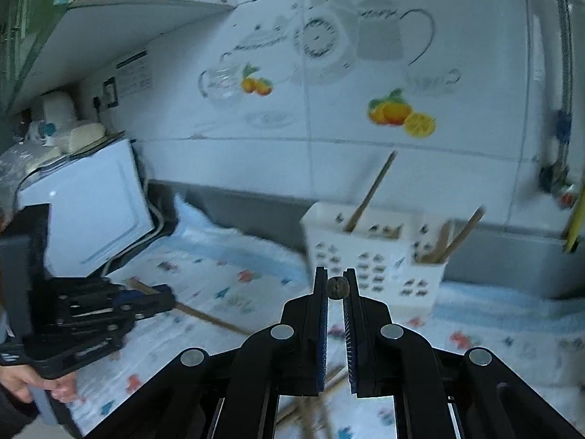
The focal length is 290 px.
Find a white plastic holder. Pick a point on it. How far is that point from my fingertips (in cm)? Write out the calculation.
Where the fingertips would meet: at (333, 283), depth ≈ 12.9 cm
White plastic holder: at (385, 245), depth ≈ 34.0 cm
Forward = object depth − fingertip depth = 34.0 − 12.9 = 21.1 cm
Right of the fingertips ≈ 6.3 cm
Down from the fingertips ≈ 1.3 cm
Distance = √(forward² + right² + down²) = √(21.1² + 6.3² + 1.3²) = 22.1 cm
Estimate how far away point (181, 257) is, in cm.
54.1
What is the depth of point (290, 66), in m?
0.41
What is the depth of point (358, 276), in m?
0.38
